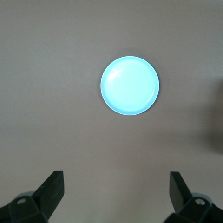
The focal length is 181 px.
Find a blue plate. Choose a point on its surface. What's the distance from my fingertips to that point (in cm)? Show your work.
Where the fingertips would meet: pixel (116, 181), depth ≈ 16.4 cm
Blue plate: pixel (129, 85), depth ≈ 58.1 cm
Forward = object depth - fingertip depth = 58.1 - 16.4 = 41.7 cm
Right of the fingertips ≈ 1.7 cm
Down from the fingertips ≈ -15.3 cm
Distance = sqrt(forward^2 + right^2 + down^2) = sqrt(41.7^2 + 1.7^2 + (-15.3)^2) = 44.5 cm
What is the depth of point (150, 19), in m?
0.555
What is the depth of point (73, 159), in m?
0.636
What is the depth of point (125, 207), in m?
0.652
